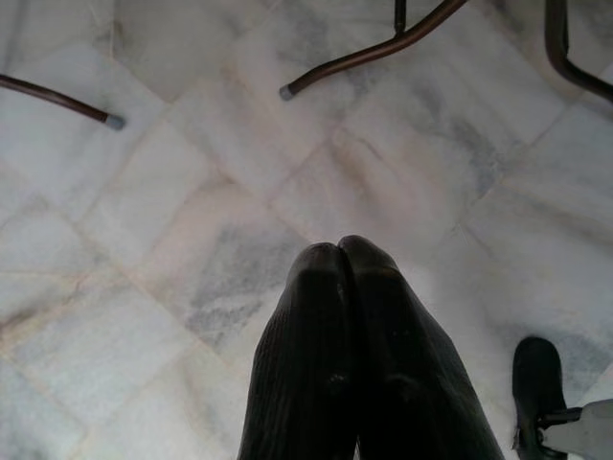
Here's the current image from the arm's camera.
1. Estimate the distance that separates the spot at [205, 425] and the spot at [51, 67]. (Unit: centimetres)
I get 78.9 cm.
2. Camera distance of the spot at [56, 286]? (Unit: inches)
The spot at [56, 286] sits about 27.1 in away.
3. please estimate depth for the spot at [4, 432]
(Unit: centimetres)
64.8 cm, roughly.
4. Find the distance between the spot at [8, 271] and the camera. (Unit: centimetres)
I'd say 69.8 cm.
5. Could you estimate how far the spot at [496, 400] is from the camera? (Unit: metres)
Depth: 0.614 m.
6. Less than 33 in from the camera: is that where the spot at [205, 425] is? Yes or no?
yes
